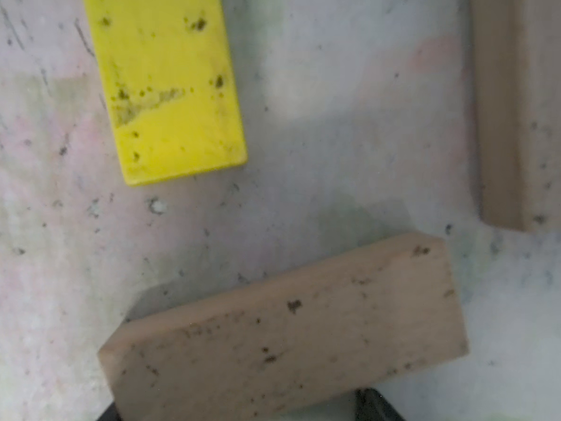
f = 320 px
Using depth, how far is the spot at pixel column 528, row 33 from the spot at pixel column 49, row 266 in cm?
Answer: 13.1
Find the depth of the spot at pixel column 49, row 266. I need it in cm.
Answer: 8.3
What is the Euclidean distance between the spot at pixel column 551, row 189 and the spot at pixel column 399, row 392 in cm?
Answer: 6.3
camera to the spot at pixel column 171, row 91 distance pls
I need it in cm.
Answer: 6.9
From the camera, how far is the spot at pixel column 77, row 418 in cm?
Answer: 8.8
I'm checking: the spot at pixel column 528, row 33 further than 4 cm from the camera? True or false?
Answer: True
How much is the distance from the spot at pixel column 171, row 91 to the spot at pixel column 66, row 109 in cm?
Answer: 3.5
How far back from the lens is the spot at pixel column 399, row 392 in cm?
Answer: 9.9
